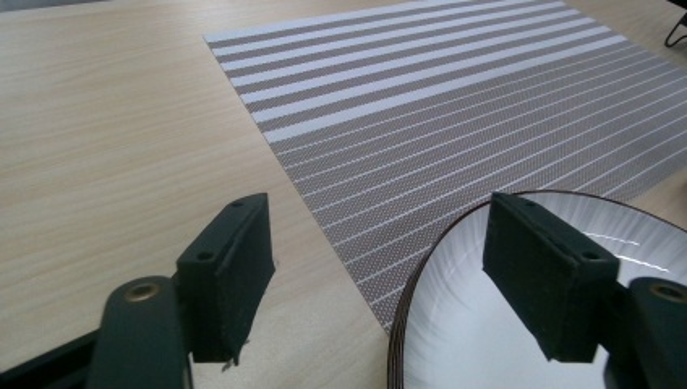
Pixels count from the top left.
Q1. Camera distance of the spot at pixel [282, 208]?
A: 6 cm
B: 41 cm
C: 21 cm
D: 11 cm
A1. C

Q2. the spot at pixel [420, 205] vs the striped placemat seen at [452, 104], which is further away
A: the striped placemat seen at [452, 104]
B: the spot at pixel [420, 205]
A2. A

Q3. The spot at pixel [38, 99] and the spot at pixel [404, 42]: which of them is farther from the lens?
A: the spot at pixel [38, 99]
B: the spot at pixel [404, 42]
A3. B

Q4. Depth of the spot at pixel [169, 96] minus depth of the spot at pixel [483, 222]?
A: 6 cm
B: 4 cm
C: 9 cm
D: 12 cm
A4. C

Q5. Between the spot at pixel [404, 42] and the striped placemat seen at [452, 104], how far is it?
A: 14 cm
B: 10 cm
A5. B

Q6. The spot at pixel [332, 34] — depth?
A: 34 cm
B: 63 cm
A6. A

Q7. Between the spot at pixel [420, 205] and the spot at pixel [483, 222], how far is it?
A: 1 cm
B: 13 cm
C: 3 cm
D: 6 cm
A7. D

